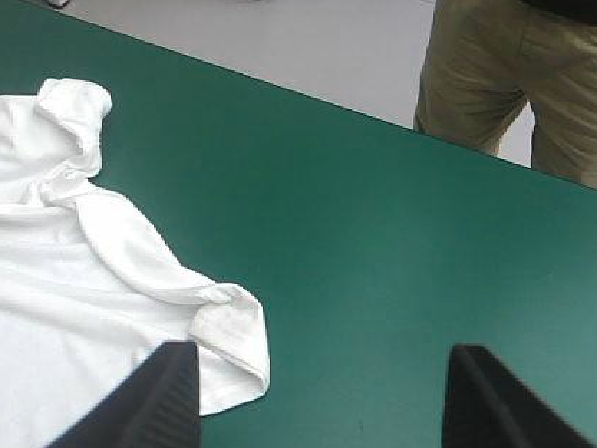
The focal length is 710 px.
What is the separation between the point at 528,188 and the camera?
29.92 inches

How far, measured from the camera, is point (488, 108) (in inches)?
43.93

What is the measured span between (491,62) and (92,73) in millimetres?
553

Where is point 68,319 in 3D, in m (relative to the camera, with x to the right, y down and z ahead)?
(-0.201, 0.083, 0.629)

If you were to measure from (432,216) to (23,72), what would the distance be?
0.527 metres

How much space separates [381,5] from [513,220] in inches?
82.66

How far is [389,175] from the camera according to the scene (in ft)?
2.521

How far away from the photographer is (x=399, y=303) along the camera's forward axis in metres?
0.653

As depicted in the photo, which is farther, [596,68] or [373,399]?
[596,68]

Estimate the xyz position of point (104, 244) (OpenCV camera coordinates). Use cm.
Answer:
(-18.4, 1.9, 67.7)

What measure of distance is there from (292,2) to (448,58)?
5.615 feet

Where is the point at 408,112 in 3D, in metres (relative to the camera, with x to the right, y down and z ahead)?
(0.347, -0.352, 2.225)

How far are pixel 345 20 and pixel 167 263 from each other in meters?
2.092

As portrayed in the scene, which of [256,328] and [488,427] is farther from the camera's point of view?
[256,328]

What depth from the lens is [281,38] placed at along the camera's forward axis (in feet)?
8.186

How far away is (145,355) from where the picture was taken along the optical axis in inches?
23.97

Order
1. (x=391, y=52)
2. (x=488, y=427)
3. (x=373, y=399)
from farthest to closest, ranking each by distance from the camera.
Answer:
1. (x=391, y=52)
2. (x=373, y=399)
3. (x=488, y=427)

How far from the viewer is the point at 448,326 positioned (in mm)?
637

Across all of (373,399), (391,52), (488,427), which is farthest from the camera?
(391,52)

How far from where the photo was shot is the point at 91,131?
755 millimetres

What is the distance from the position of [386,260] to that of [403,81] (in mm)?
1751

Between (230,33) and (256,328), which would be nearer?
(256,328)

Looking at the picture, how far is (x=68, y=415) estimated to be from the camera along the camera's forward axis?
1.874 feet
